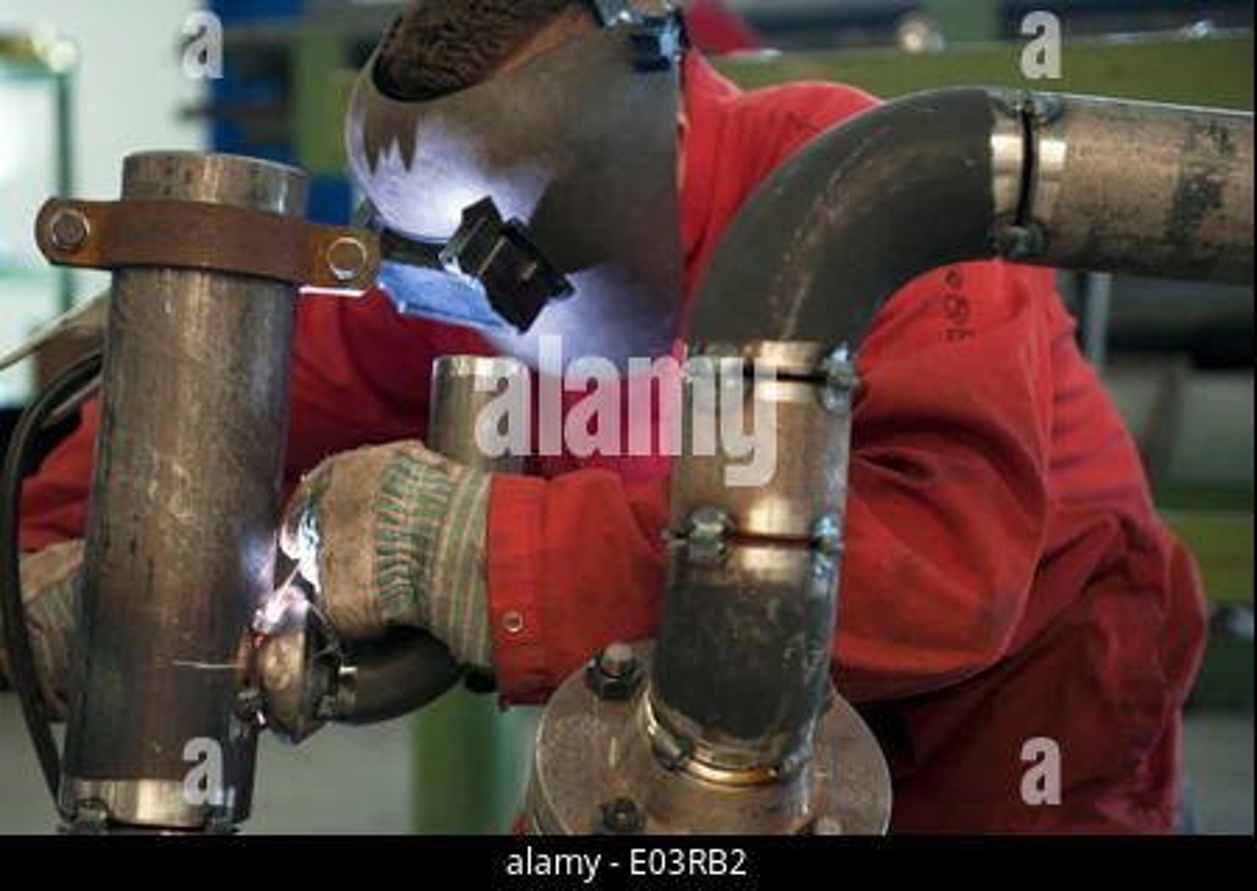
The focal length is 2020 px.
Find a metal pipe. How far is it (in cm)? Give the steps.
Pixel: (180, 518)
Endpoints: (146, 825), (219, 160)
Apparent size = √((219 − 146)² + (825 − 160)²) = 669 px
Physical size ≈ 44.9 cm
Depth = focal length × physical size ÷ apparent size = 2020 × 44.9 ÷ 669 = 135.6 cm
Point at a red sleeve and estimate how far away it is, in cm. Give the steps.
Pixel: (898, 509)
Endpoints: (495, 638), (1048, 425)
Apparent size = √((1048 − 495)² + (638 − 425)²) = 593 px
Physical size ≈ 43.3 cm
Depth = focal length × physical size ÷ apparent size = 2020 × 43.3 ÷ 593 = 147.5 cm
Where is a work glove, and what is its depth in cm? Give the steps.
Pixel: (398, 546)
Endpoints: (314, 470), (490, 635)
Apparent size = √((490 − 314)² + (635 − 470)²) = 241 px
Physical size ≈ 17.1 cm
Depth = focal length × physical size ÷ apparent size = 2020 × 17.1 ÷ 241 = 143.3 cm
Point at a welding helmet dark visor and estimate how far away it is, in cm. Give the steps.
Pixel: (537, 196)
Endpoints: (367, 196), (677, 196)
Apparent size = 677 − 367 = 310 px
Physical size ≈ 24.9 cm
Depth = focal length × physical size ÷ apparent size = 2020 × 24.9 ÷ 310 = 162.3 cm
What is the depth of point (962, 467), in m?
1.502
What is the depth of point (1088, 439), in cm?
184.3
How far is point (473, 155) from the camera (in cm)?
155.9
